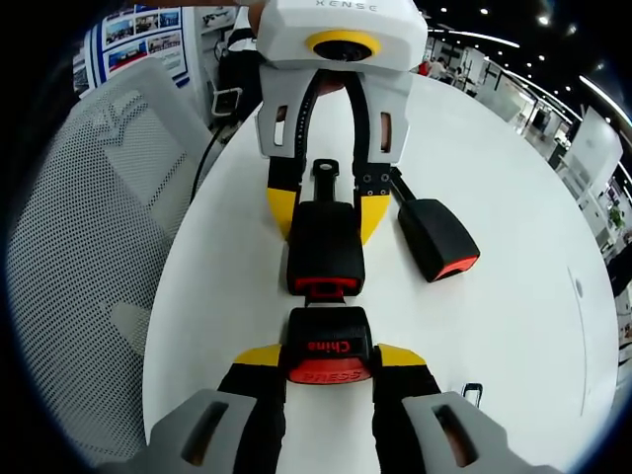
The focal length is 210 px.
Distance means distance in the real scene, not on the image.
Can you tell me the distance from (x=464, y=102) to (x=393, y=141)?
40.33 inches

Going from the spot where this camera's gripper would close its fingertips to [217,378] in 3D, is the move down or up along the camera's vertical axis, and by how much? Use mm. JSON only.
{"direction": "down", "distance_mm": 32}

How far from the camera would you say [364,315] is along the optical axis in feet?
0.390

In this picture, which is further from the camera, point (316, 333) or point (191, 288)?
point (191, 288)

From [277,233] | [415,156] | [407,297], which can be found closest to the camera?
[407,297]

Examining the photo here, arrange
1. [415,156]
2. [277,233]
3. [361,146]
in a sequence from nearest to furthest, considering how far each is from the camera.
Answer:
[361,146] → [277,233] → [415,156]

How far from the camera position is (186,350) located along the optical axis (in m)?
0.121

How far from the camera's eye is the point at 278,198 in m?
0.146

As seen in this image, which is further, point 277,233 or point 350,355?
point 277,233

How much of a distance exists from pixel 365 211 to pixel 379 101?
80 millimetres

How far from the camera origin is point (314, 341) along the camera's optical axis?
4.18 inches

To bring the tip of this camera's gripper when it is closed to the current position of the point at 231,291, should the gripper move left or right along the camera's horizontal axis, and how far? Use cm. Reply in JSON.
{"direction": "left", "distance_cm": 7.5}

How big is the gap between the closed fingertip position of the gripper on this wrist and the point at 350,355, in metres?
0.027

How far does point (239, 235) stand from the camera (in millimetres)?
179

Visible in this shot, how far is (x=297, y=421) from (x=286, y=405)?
1.4 centimetres

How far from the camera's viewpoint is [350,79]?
0.103 meters

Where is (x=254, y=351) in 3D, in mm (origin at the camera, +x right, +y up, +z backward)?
(-33, -52, -90)

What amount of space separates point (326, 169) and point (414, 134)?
0.224 metres

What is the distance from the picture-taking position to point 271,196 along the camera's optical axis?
0.475 ft

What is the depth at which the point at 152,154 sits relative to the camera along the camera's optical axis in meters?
0.170

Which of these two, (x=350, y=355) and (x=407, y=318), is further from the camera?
(x=407, y=318)

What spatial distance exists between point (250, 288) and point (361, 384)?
0.108m

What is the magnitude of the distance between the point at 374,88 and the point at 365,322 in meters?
0.141

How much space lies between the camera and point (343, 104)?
370 millimetres

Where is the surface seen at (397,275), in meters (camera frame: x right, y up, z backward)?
(0.061, -0.024, -0.163)

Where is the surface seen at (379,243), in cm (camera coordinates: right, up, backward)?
(5.0, 0.2, -17.9)

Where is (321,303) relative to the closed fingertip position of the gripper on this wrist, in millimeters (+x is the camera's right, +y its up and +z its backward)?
(-5, 24, -8)
